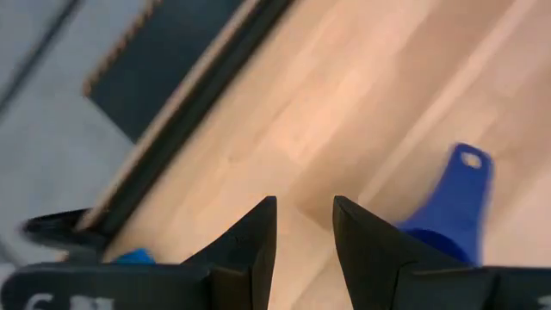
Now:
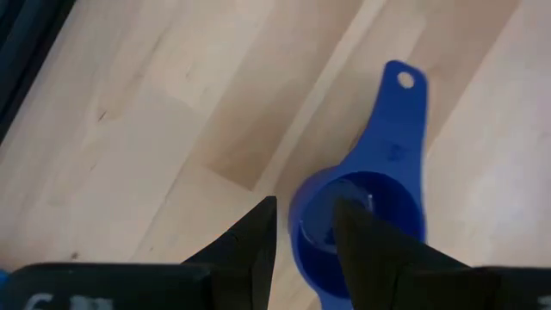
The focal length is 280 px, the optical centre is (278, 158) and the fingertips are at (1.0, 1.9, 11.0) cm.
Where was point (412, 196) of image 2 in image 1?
[468, 255]
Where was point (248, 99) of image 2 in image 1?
[335, 159]
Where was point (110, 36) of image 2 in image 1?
[247, 106]
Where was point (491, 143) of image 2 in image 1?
out of view
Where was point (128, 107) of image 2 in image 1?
[250, 155]
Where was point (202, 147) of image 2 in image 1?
[295, 191]
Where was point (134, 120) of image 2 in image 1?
[252, 165]
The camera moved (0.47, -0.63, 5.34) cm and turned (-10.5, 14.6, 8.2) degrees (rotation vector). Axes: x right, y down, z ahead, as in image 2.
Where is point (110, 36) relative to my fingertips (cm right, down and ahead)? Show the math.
Same point in image 1: (247, 106)
Lens distortion: small
With the camera's turn undone = (247, 106) rotated by (10.5, -14.6, -8.2) degrees = (155, 56)
Parallax in x = 155 − 110 = 45 px
Pixels from centre = 155 − 278 = -123 px
Depth = (focal length × move right − pixels from centre × move ahead) / parallax = (280 × 0.47 − (-123) × 5.34) / 45 = (131.6 − (-656.82)) / 45 = 788.42 / 45 = 17.5 cm
Right of the camera = (x − centre x) × depth / focal length = (110 − 278) × 17.5 / 280 = -10.5 cm
Down from the camera = (y − centre y) × depth / focal length = (36 − 158) × 17.5 / 280 = -7.6 cm
From the fingertips = (right, down, depth) − fingertips = (-10.5, -7.6, 17.5) − (1.0, 1.9, 11.0) = (-11.5, -9.5, 6.5) cm
Between the fingers? no
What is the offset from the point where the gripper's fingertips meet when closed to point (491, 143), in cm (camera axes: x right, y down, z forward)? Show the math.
Same point in image 1: out of view, so can't triangulate
Depth ≈ 20.2 cm
Right of the camera ≈ 15.6 cm
Down from the camera ≈ -1.1 cm
From the fingertips = (right, down, depth) − fingertips = (15.6, -1.1, 20.2) − (1.0, 1.9, 11.0) = (14.6, -3.0, 9.2) cm
Between the fingers? no
